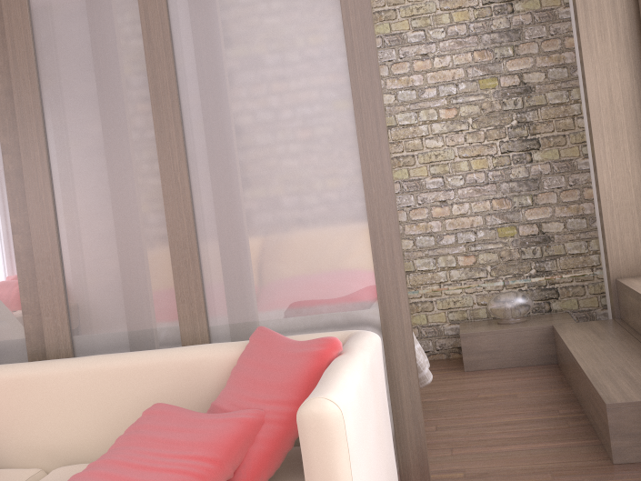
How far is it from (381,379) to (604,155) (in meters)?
3.01

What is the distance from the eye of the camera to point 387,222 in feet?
8.77

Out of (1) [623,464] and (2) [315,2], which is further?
(1) [623,464]

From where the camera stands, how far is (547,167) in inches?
209

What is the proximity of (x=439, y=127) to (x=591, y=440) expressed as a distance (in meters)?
2.53

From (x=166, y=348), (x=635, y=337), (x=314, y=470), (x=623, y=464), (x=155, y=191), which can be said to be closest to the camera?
(x=314, y=470)

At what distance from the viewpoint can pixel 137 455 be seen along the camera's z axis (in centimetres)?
209

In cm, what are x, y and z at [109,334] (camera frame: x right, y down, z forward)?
(-76, 34, 293)

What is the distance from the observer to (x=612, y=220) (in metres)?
4.85

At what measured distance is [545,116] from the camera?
17.4ft

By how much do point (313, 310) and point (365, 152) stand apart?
0.56m

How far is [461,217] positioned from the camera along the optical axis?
5431mm

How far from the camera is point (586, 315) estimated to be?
534 centimetres

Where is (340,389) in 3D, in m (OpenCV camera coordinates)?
(0.04, 0.33, 1.80)

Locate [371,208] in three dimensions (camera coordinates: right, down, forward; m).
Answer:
(0.17, -0.11, 2.68)

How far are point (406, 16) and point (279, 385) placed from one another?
3.82m

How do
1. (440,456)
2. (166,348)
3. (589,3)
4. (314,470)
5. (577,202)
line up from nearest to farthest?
(314,470), (166,348), (440,456), (589,3), (577,202)

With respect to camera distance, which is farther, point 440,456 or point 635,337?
point 635,337

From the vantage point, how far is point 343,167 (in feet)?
8.85

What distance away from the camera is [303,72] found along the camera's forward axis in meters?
2.70

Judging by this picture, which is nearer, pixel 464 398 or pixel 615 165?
pixel 464 398

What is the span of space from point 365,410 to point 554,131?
12.3 ft

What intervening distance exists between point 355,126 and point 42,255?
4.07 ft
